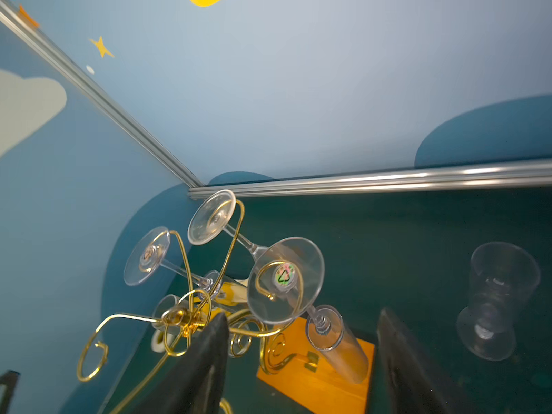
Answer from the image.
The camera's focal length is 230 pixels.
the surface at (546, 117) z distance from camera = 12.2 inches
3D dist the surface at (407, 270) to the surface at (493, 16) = 15.6 inches
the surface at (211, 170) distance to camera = 32.7 inches
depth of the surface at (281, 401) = 18.1 inches
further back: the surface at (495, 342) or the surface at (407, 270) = the surface at (407, 270)
